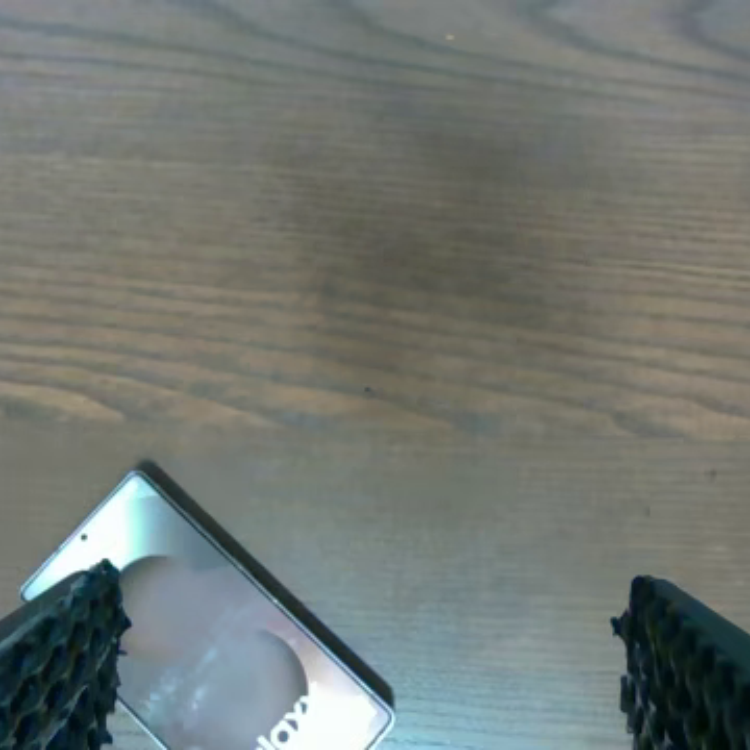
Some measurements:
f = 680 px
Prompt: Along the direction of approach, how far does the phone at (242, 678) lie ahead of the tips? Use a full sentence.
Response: The remaining forward travel before the fingers are even with the phone at (242, 678) is 13.7 centimeters.

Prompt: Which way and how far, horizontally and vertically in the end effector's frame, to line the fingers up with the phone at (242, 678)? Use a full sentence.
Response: Aligning the claw with the phone at (242, 678) in the gripper's own frame takes 6.4 centimeters left and 17.7 centimeters down.

